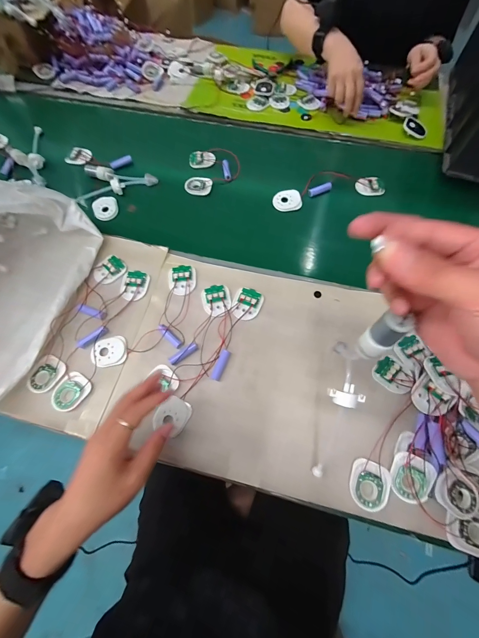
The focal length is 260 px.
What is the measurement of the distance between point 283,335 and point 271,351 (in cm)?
3.3

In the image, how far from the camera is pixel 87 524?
26.1 cm

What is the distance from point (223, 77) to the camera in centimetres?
71.6

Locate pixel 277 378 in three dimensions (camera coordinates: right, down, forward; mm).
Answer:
(58, 91, 407)

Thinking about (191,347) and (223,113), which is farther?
(223,113)

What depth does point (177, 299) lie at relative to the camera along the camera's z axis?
458 mm

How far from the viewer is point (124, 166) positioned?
61.9cm

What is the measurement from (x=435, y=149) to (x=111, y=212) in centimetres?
75.6

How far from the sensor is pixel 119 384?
1.376 ft

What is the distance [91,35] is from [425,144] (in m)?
0.918

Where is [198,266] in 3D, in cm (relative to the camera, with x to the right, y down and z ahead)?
(-7.7, -9.9, 49.4)

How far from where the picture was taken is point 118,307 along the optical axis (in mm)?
464

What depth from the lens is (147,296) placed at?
476mm

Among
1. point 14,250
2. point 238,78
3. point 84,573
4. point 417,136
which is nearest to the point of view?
point 14,250

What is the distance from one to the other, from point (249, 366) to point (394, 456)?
0.234 meters

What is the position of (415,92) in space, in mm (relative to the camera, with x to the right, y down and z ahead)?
(456, -587, 681)

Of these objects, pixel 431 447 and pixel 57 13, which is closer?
pixel 431 447

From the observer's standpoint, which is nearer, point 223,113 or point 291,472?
point 291,472

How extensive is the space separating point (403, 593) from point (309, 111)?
188.0 centimetres

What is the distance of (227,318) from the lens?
17.47 inches

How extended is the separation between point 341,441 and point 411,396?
0.119m

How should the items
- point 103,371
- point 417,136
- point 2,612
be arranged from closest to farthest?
point 2,612, point 103,371, point 417,136

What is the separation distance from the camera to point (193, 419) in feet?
1.287
